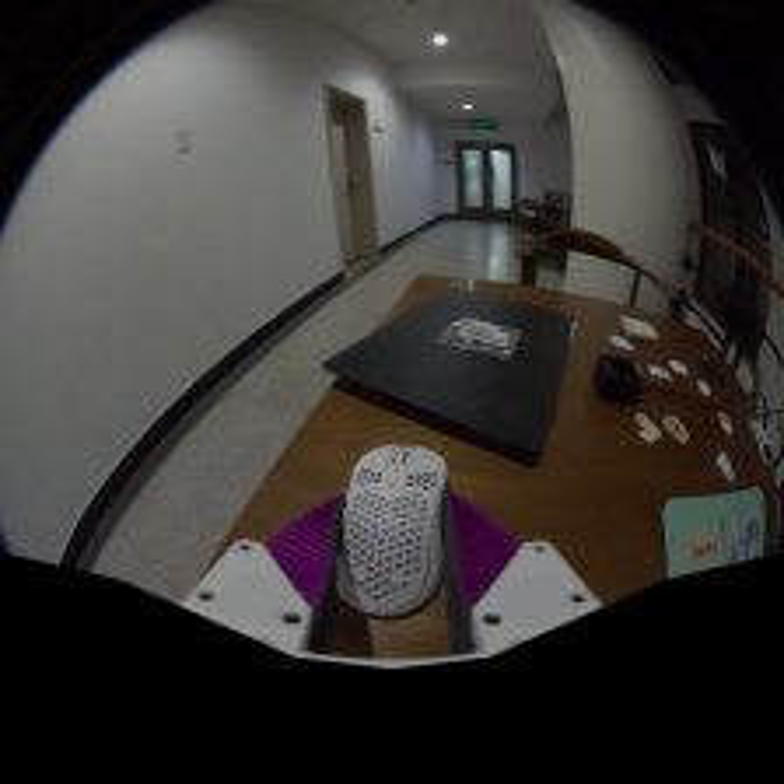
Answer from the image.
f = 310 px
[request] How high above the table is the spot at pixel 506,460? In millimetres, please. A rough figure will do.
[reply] about 0 millimetres
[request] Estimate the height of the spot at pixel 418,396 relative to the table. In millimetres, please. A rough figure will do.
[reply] about 15 millimetres
